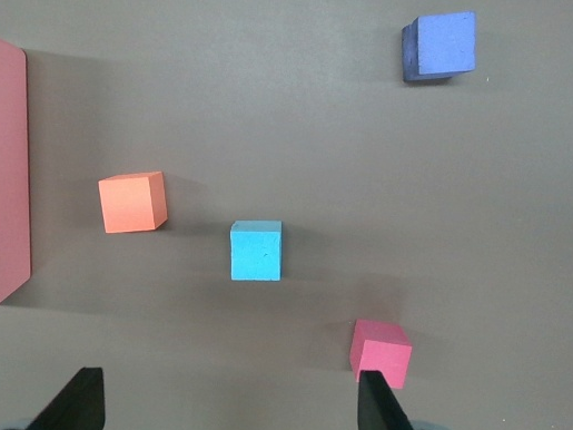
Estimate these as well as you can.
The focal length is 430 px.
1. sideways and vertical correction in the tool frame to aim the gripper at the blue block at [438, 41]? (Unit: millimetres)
right by 197 millimetres, up by 220 millimetres
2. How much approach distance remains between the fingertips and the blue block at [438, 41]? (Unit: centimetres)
31 centimetres
